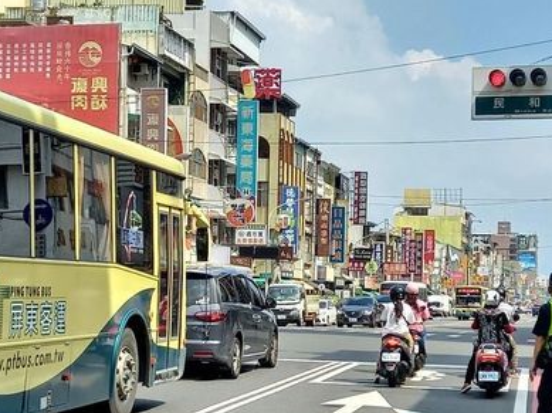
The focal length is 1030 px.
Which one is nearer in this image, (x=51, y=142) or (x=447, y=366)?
(x=51, y=142)

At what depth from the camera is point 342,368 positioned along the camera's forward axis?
69.9 ft

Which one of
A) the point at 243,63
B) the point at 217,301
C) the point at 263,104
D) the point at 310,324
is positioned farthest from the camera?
the point at 263,104

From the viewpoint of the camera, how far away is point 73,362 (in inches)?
418

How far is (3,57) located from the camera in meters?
36.9

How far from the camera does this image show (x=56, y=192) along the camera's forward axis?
400 inches

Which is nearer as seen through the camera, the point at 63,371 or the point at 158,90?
the point at 63,371

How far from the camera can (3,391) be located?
29.8 ft

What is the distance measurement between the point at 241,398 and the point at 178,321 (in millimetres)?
1801

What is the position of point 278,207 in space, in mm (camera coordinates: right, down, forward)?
(192, 100, 69546)

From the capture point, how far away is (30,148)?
9703mm

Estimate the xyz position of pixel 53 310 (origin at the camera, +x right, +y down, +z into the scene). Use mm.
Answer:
(-2187, 1017, 10065)

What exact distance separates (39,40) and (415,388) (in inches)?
943

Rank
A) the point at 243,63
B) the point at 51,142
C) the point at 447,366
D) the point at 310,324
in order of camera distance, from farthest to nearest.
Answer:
the point at 243,63 → the point at 310,324 → the point at 447,366 → the point at 51,142

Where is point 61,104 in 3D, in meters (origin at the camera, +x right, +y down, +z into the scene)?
(-7.49, -3.56, 36.10)

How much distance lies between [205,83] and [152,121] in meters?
14.4

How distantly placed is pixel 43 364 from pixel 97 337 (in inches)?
53.5

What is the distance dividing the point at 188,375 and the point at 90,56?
19.9 metres

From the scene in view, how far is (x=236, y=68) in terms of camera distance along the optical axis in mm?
60612

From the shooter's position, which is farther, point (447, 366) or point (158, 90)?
point (158, 90)

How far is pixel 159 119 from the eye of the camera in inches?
1560

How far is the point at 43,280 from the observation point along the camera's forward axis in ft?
32.3

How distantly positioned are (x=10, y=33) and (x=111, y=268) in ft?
90.1
